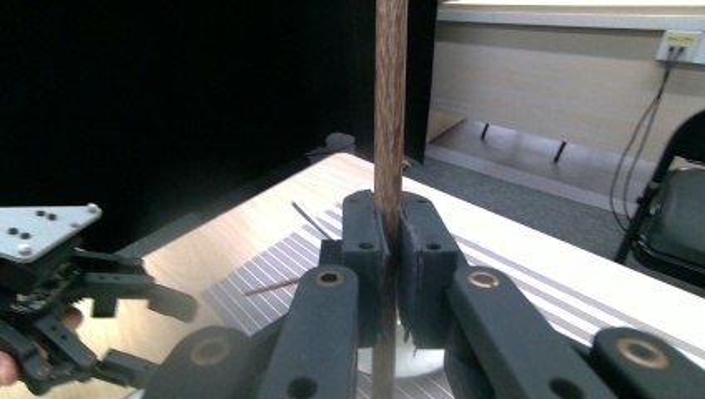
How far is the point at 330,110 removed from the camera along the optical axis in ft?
5.78

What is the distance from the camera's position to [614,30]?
1.16 meters

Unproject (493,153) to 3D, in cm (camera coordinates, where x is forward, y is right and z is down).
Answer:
(189.4, 74.1, -23.3)

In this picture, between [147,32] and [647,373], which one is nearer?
[647,373]

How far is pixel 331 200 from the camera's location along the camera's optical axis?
1.922 ft

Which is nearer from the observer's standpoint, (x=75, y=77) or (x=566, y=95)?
(x=75, y=77)

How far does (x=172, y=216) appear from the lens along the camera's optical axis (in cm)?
143.2

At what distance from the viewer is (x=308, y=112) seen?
1.67m

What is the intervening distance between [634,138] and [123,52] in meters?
1.69

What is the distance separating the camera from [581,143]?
55.84 inches

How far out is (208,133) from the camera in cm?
137.8

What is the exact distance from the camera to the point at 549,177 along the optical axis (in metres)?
1.66

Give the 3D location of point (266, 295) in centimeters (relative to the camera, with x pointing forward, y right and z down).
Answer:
(43.9, -10.4, 11.8)

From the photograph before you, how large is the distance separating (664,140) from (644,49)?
0.32m

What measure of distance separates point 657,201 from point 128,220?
1.60 m

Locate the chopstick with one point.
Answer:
[389,108]

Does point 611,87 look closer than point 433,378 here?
No

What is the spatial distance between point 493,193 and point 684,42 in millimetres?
789
